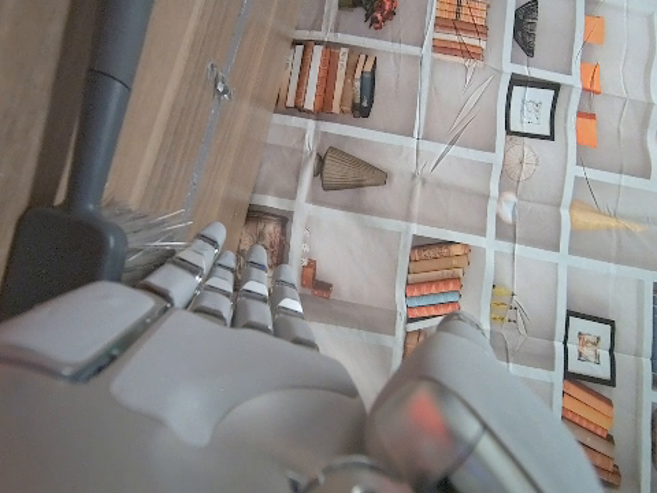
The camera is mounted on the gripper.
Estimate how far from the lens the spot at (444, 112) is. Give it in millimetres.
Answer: 613 millimetres
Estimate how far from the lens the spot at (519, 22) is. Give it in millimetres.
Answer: 660 millimetres
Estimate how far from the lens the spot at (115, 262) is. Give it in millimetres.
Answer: 102 millimetres
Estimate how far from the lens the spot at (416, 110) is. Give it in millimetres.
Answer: 606 millimetres
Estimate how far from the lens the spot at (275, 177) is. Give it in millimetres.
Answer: 549 millimetres
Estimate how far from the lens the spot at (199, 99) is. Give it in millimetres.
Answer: 229 millimetres
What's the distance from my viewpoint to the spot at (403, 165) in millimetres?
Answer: 588 millimetres
